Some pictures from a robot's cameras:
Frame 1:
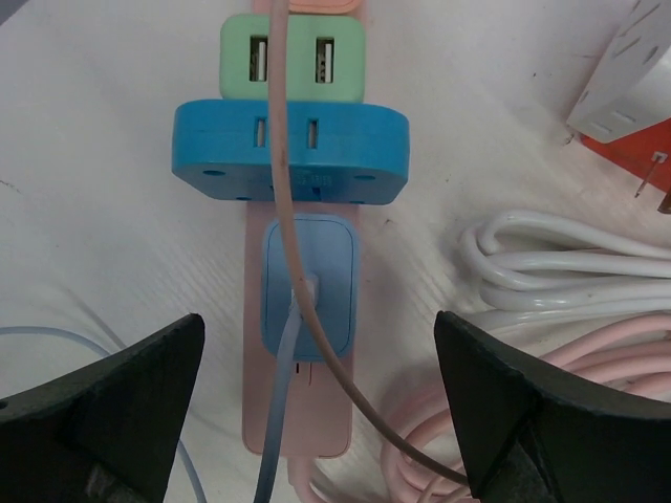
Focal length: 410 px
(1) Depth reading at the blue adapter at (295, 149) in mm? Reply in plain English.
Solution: The z-distance from the camera to the blue adapter at (295, 149) is 100mm.
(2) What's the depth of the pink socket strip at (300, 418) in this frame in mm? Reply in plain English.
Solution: From the viewpoint of this photo, the pink socket strip at (300, 418) is 162mm away.
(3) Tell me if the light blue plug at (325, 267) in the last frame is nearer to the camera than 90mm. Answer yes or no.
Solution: no
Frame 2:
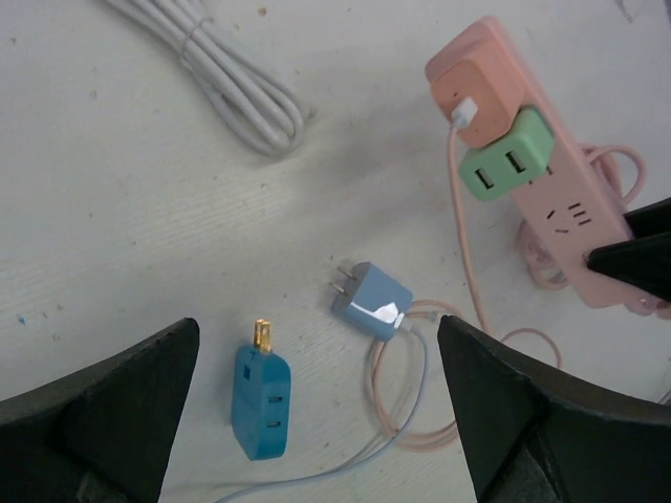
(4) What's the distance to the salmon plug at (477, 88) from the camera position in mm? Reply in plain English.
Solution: The estimated depth of the salmon plug at (477, 88) from the camera is 194mm.
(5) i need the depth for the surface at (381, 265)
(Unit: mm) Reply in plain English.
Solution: The surface at (381, 265) appears at a camera distance of 317mm.
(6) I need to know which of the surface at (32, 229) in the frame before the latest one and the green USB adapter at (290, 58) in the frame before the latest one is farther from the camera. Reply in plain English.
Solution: Depth comparison of the surface at (32, 229) in the frame before the latest one and the green USB adapter at (290, 58) in the frame before the latest one: the farther is the surface at (32, 229) in the frame before the latest one.
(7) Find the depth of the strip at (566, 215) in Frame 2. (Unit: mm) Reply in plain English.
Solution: The camera sees the strip at (566, 215) in Frame 2 at a depth of 250mm.
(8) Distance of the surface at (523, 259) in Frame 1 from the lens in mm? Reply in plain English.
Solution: From the look of it, the surface at (523, 259) in Frame 1 is 159mm from the camera.
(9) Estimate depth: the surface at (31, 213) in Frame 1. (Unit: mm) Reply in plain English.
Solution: The camera sees the surface at (31, 213) in Frame 1 at a depth of 185mm.
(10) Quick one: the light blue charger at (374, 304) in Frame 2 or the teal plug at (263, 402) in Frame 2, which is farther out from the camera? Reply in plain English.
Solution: Of the teal plug at (263, 402) in Frame 2 and the light blue charger at (374, 304) in Frame 2, the one sitting further away is the light blue charger.
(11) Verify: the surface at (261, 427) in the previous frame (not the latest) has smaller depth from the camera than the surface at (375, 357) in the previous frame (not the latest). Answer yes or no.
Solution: yes
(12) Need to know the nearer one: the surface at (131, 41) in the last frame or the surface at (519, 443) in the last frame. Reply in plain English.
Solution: Between the surface at (131, 41) in the last frame and the surface at (519, 443) in the last frame, the lens is nearest to the surface at (519, 443) in the last frame.
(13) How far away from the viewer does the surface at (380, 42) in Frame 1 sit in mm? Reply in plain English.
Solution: The distance between the lens and the surface at (380, 42) in Frame 1 is 182mm.
